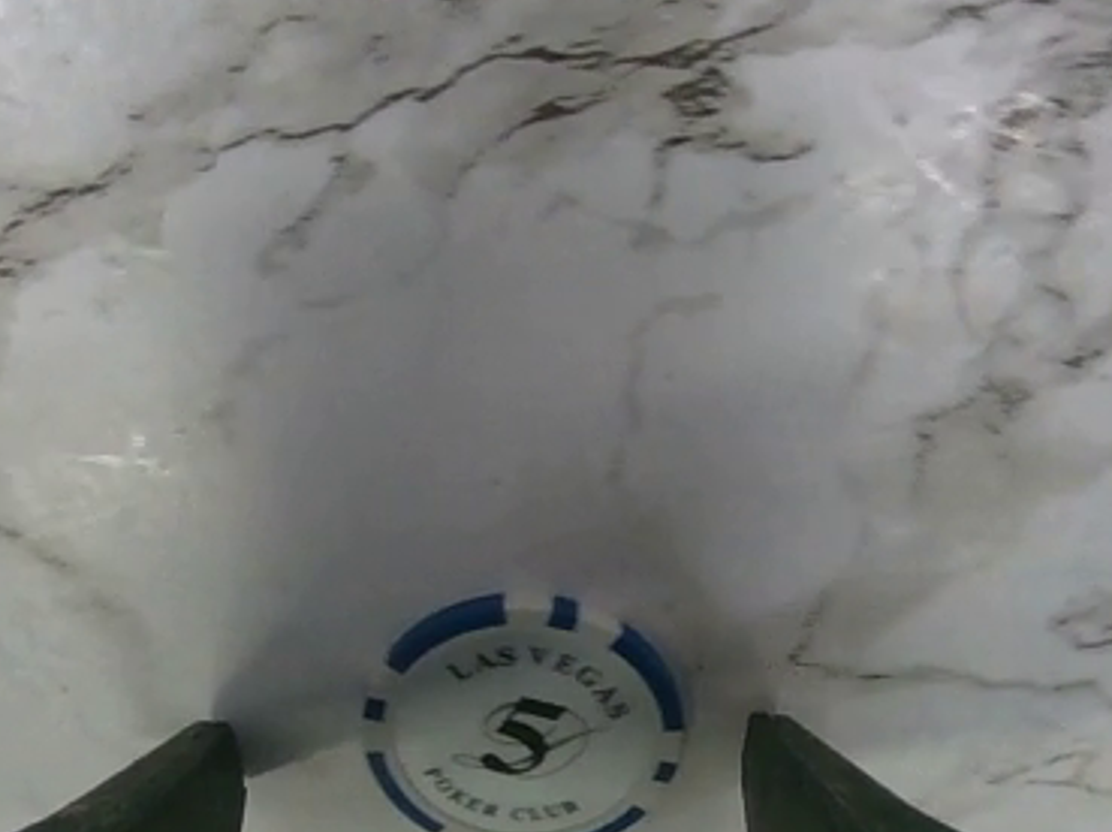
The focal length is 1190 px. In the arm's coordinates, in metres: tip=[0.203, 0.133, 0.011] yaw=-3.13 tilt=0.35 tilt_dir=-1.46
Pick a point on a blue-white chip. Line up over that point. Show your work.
Blue-white chip: at (525, 718)
Spot straight below the gripper: (491, 733)
Gap right in the image ≈ 0.004 m
Gap up in the image ≈ 0.002 m
Image right, in the arm's axes = (cos(yaw), sin(yaw)) = (cos(-3.13), sin(-3.13)) = (-1.000, -0.012)
Image up, in the arm's axes = (-sin(yaw), cos(yaw)) = (0.012, -1.000)
Move = gap right × image right + gap up × image up = 0.004 × (-1.000, -0.012) + 0.002 × (0.012, -1.000) = (-0.004, -0.002) m
Goal = tip + move = (0.203, 0.133) + (-0.004, -0.002) = (0.199, 0.131) m
Length of the move = √((-0.004)² + (-0.002)²) = 0.004 m
Lined up to begin with (within 0.02 m)? 0.004 < 0.02, so yes
